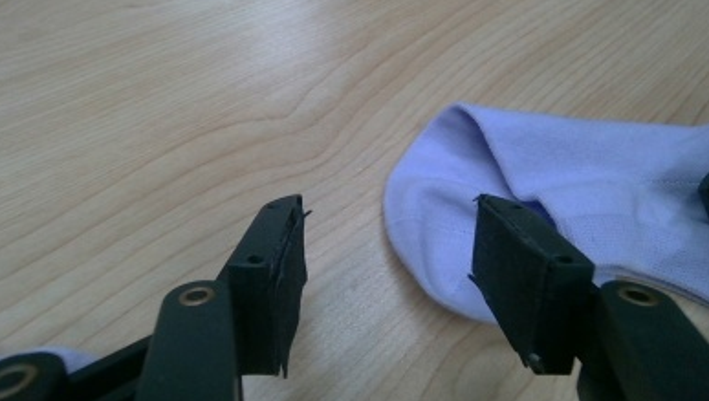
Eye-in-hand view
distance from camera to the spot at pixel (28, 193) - 140 mm
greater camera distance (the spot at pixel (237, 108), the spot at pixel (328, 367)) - the spot at pixel (237, 108)
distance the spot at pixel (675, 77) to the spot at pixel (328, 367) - 207 mm
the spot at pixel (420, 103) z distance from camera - 173 mm
